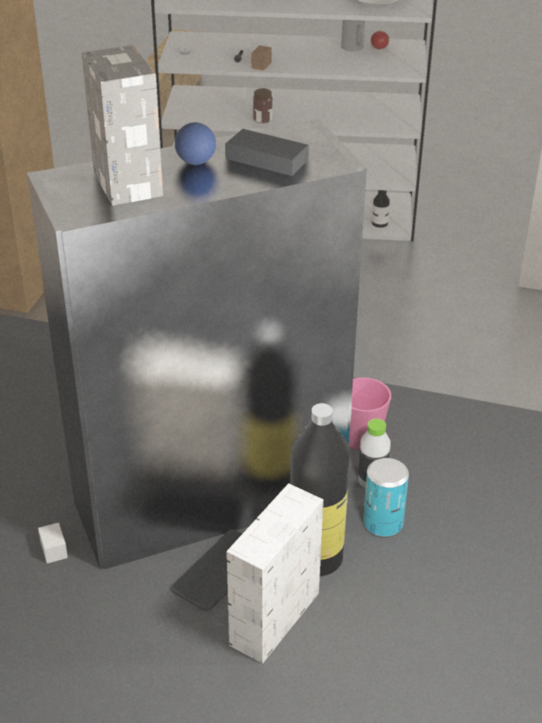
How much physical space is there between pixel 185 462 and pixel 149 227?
428mm

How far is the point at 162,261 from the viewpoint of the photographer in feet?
4.996

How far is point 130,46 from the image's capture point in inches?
57.62

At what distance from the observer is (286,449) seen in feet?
6.004

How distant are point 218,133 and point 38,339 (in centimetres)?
234.1

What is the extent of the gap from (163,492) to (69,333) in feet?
1.168

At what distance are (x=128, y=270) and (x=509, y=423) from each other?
0.898m

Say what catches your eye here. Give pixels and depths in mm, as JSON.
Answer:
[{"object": "ball", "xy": [195, 143], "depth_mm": 1534}, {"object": "box", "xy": [274, 572], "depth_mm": 1600}]

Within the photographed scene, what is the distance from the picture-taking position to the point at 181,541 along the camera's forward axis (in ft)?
6.104

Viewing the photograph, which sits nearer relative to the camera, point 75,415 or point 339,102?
point 75,415

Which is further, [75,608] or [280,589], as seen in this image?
[75,608]

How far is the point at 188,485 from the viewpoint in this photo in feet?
5.877

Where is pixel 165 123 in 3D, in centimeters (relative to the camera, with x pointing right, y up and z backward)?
(-33.8, 76.3, -367.5)

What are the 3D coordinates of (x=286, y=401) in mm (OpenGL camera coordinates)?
(24, -61, -1767)

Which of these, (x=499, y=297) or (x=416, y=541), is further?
(x=499, y=297)

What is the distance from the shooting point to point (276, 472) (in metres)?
1.852

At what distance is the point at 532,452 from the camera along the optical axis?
2.048 meters

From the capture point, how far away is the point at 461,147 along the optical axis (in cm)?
438.6
